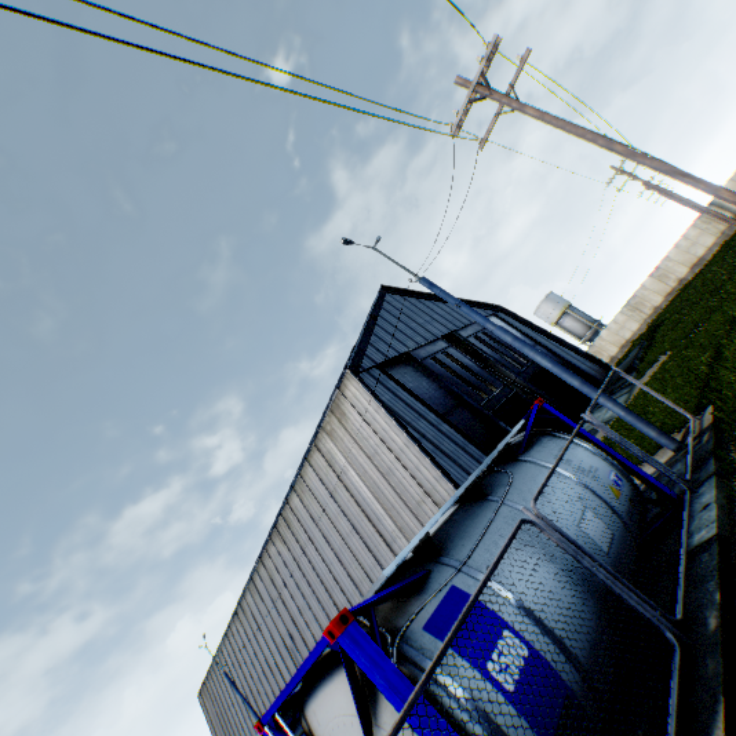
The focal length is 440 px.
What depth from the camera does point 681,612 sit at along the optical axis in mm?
5484

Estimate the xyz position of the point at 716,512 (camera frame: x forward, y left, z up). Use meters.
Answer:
(7.05, -5.32, -2.23)

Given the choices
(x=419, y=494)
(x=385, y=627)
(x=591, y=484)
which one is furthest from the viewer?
(x=419, y=494)

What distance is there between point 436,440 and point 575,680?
17588 millimetres

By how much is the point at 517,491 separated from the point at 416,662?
136 inches

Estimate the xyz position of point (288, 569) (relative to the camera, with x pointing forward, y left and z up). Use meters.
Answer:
(29.76, 5.50, -14.03)

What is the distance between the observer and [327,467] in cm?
2535

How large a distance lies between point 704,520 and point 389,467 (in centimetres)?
1540

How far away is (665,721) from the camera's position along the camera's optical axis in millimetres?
4246

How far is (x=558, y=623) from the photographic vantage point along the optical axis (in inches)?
198

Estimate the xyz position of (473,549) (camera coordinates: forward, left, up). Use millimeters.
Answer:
(5625, -1328, -2317)

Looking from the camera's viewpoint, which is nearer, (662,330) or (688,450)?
(688,450)

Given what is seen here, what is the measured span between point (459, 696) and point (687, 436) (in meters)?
10.1

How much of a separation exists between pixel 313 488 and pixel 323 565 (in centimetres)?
488

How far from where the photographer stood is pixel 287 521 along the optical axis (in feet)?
96.0

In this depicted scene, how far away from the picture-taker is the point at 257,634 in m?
34.6

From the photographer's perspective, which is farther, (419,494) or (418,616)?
(419,494)

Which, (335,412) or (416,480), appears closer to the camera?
(416,480)

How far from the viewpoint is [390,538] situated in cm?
2216

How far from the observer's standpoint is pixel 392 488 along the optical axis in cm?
2171

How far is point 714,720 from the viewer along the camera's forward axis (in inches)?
162

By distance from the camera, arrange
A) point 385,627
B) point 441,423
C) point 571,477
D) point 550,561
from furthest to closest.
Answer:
point 441,423, point 571,477, point 550,561, point 385,627

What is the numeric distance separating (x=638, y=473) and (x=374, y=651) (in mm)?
6781
